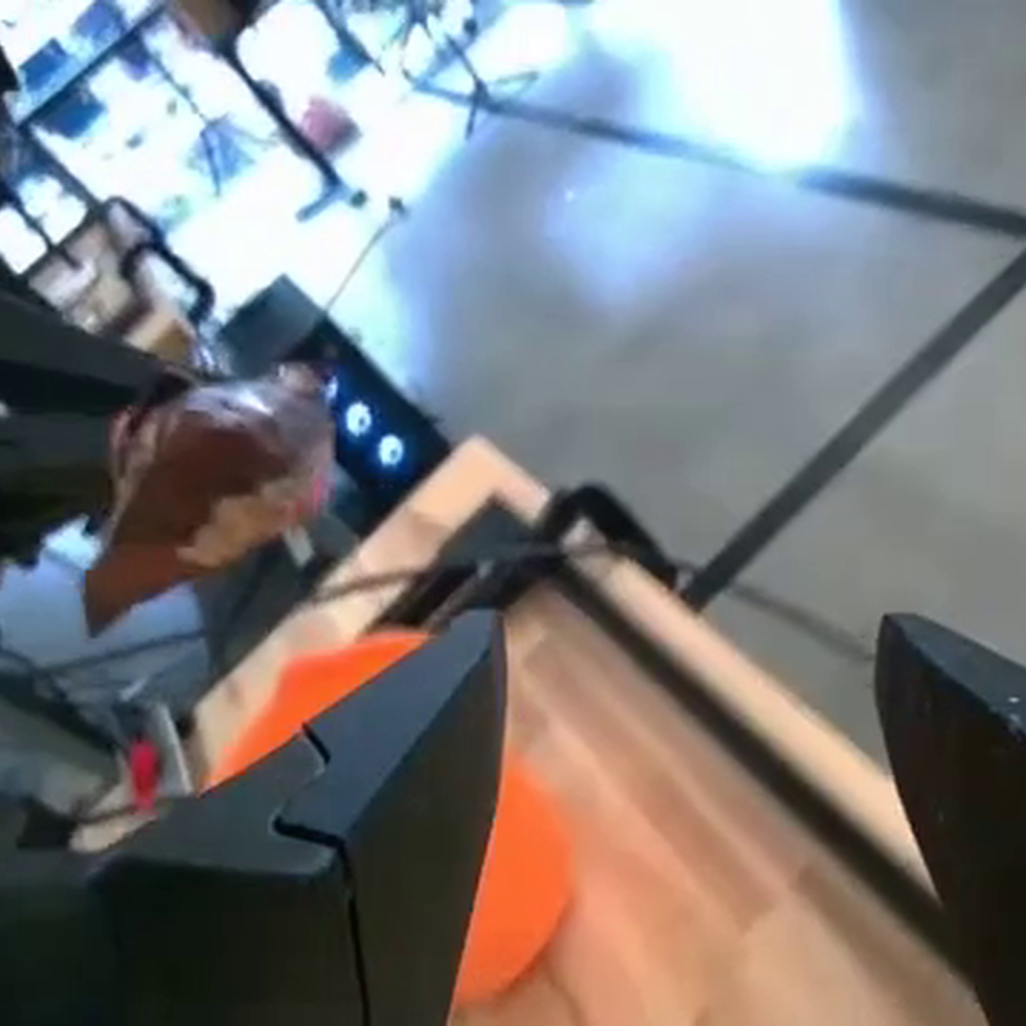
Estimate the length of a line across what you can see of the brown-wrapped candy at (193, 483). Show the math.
Real size ≈ 3.0 cm
Edge pixels: (153, 408), (233, 559)
Size in the image = √((233 − 153)² + (559 − 408)²) = 171 px
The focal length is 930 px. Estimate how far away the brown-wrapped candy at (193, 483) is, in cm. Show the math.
Depth = focal length × real size ÷ size in the image = 930 × 3.0 ÷ 171 = 16.3 cm
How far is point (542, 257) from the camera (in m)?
2.866
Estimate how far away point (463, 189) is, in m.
3.562
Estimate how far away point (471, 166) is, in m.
3.676
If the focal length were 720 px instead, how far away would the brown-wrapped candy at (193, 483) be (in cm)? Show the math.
Depth = focal length × real size ÷ size in the image = 720 × 3.0 ÷ 171 = 12.6 cm
